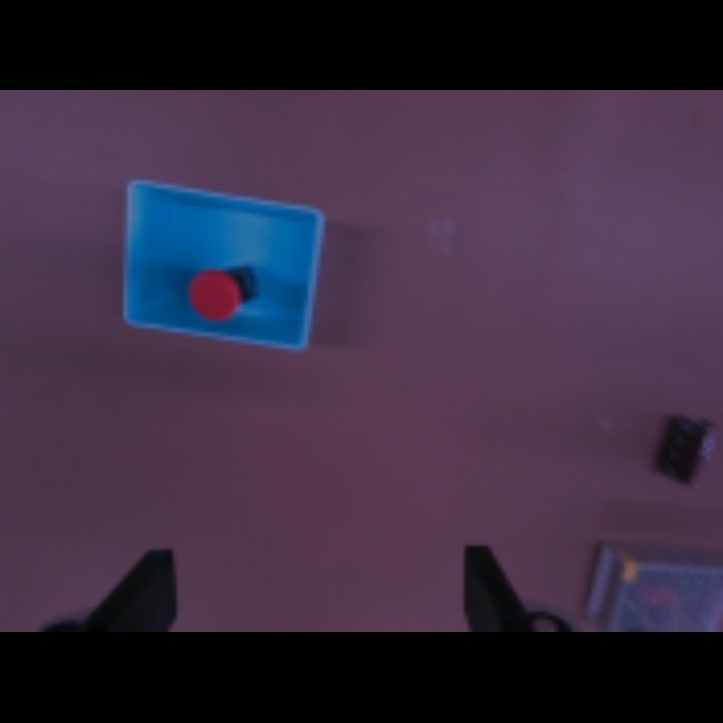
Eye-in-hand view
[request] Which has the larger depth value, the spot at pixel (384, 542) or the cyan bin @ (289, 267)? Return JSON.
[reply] {"result": "spot at pixel (384, 542)"}
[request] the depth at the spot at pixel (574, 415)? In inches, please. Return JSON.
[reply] {"result_in": 19.2}
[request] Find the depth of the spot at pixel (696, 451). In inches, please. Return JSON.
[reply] {"result_in": 18.8}
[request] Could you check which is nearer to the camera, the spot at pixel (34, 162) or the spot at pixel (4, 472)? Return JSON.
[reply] {"result": "spot at pixel (34, 162)"}
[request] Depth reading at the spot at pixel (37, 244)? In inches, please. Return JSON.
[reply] {"result_in": 17.3}
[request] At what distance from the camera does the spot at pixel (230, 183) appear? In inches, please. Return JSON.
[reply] {"result_in": 16.8}
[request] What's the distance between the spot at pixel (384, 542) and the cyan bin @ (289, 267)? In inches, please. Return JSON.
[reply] {"result_in": 11.9}
